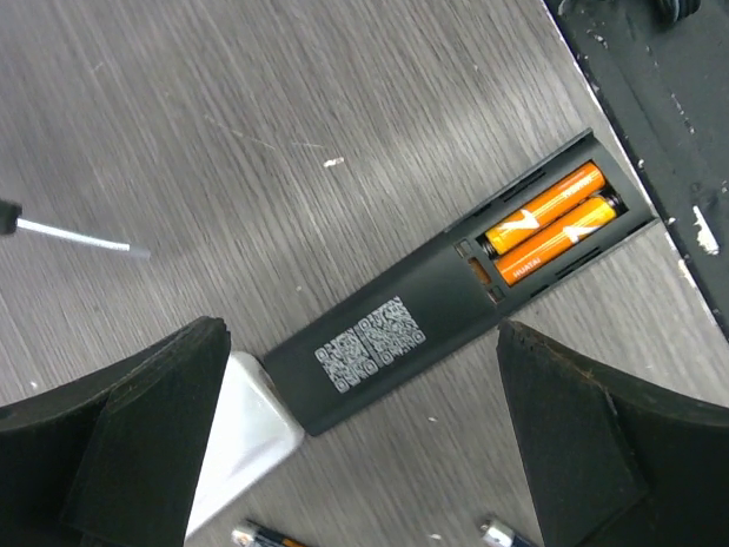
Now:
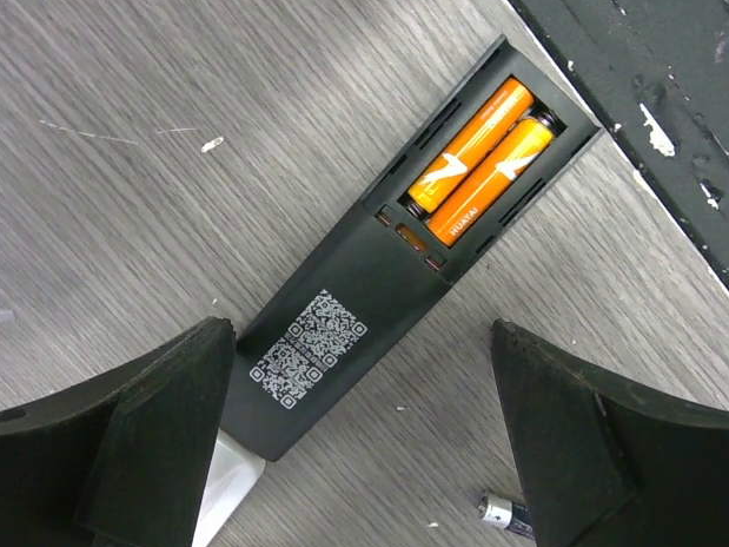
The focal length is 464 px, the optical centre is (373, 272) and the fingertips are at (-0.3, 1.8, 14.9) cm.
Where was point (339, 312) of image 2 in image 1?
[405, 318]
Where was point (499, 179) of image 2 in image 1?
[563, 240]
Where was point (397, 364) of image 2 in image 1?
[439, 379]
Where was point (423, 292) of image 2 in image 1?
[478, 319]
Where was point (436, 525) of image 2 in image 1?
[438, 537]
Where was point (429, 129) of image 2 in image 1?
[514, 188]
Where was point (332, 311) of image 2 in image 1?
[399, 316]
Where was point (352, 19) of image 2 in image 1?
[471, 91]
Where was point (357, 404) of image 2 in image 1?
[395, 406]
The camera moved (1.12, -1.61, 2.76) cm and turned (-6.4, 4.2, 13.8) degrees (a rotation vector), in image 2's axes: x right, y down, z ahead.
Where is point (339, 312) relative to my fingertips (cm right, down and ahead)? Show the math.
Same point in image 1: (405, 318)
Lens distortion: small
With the camera's turn undone = (405, 318) rotated by (6.4, -4.2, -13.8) degrees = (375, 262)
Disparity in y = 262 - 312 = -50 px
Pixels from centre = 262 - 272 = -10 px
Depth = (focal length * move down - pixels from centre * move ahead) / disparity = (464 * (-1.61) - (-10) * 2.76) / (-50) = (-747.04 - (-27.6)) / (-50) = -719.44 / (-50) = 14.4 cm
Right of the camera = (x - centre x) * depth / focal length = (339 - 373) * 14.4 / 464 = -1.1 cm
Down from the camera = (y - centre y) * depth / focal length = (312 - 272) * 14.4 / 464 = 1.2 cm
Offset = (right, down, depth) - fingertips = (-1.1, 1.2, 14.4) - (-0.3, 1.8, 14.9) = (-0.8, -0.6, -0.5) cm
Between the fingers? yes
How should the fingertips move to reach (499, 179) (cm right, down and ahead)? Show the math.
Same point in image 1: (563, 240)
Lens distortion: small
With the camera's turn undone = (563, 240) rotated by (6.4, -4.2, -13.8) degrees = (509, 149)
Disparity in y = 149 - 179 = -30 px
Pixels from centre = 149 - 272 = -123 px
Depth = (focal length * move down - pixels from centre * move ahead) / disparity = (464 * (-1.61) - (-123) * 2.76) / (-30) = (-747.04 - (-339.48)) / (-30) = -407.56 / (-30) = 13.6 cm
Right of the camera = (x - centre x) * depth / focal length = (499 - 373) * 13.6 / 464 = 3.7 cm
Down from the camera = (y - centre y) * depth / focal length = (179 - 272) * 13.6 / 464 = -2.7 cm
Offset = (right, down, depth) - fingertips = (3.7, -2.7, 13.6) - (-0.3, 1.8, 14.9) = (4.0, -4.5, -1.3) cm
Between the fingers? no
